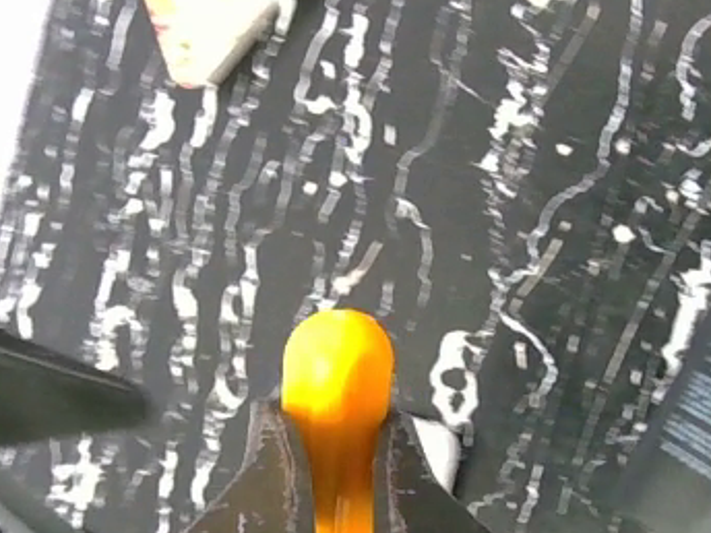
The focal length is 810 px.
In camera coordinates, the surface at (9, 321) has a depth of 685 mm.
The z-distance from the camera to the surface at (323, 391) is 124 mm.
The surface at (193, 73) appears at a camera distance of 539 mm.
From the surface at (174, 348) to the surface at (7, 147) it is 357 mm.
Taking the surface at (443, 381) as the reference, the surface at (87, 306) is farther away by 235 mm.
